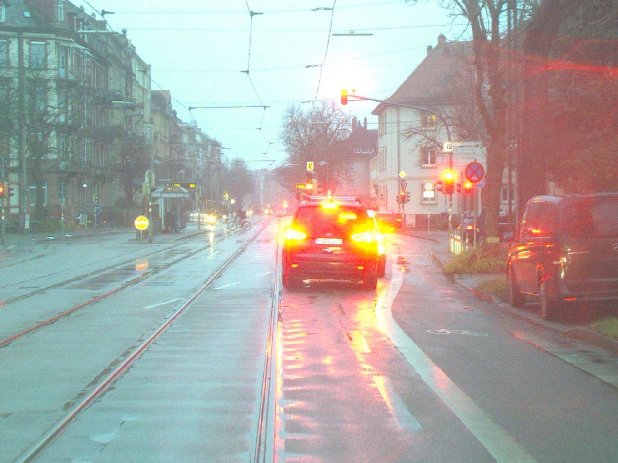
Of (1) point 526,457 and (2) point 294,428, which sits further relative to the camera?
(2) point 294,428

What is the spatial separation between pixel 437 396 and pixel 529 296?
13260 millimetres

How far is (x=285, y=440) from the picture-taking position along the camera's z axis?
1053 centimetres

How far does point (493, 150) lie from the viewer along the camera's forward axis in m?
48.0

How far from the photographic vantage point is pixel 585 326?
22.0 meters

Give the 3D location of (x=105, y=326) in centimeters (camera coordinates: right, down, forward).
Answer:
(-263, 122, 2015)

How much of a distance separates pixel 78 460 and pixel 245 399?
10.8 feet

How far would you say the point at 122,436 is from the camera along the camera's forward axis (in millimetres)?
10511

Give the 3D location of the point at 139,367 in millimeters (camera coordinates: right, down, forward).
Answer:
(-1681, 1337, 15425)

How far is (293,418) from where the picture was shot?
11499 millimetres

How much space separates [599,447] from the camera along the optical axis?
10.4 metres

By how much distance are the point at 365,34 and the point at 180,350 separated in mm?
47601

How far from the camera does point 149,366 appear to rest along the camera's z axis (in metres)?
15.2

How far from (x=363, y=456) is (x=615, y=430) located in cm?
255

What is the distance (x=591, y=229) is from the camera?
22346mm

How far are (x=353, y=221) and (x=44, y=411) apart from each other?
1862 centimetres

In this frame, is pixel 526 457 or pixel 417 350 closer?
pixel 526 457

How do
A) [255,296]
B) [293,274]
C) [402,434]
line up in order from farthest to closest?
[293,274] > [255,296] > [402,434]

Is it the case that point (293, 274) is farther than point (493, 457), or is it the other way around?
point (293, 274)

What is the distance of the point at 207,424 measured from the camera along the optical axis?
11.1 meters

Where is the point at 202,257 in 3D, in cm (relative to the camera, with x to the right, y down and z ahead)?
(-497, 123, 7248)

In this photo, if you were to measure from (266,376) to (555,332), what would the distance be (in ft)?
26.3

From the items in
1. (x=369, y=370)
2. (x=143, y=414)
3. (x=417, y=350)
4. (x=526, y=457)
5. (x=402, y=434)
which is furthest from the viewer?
(x=417, y=350)
